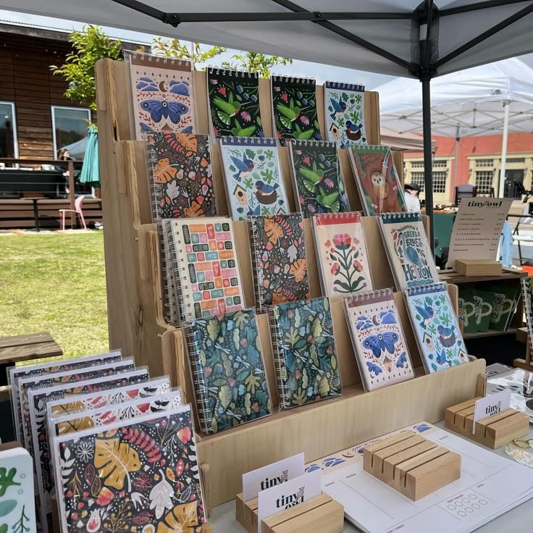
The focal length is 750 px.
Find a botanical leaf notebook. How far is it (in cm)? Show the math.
Location: (227, 370)
Opposite edges: (224, 313), (232, 426)
Size in the image = sqrt((232 - 224)^2 + (426 - 313)^2) = 113 px
Physical size ≈ 17.0 cm
Depth = focal length * physical size / size in the image = 750 * 17.0 / 113 = 112.8 cm
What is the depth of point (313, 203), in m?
1.336
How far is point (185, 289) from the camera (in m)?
1.144
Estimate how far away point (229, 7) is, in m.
1.494
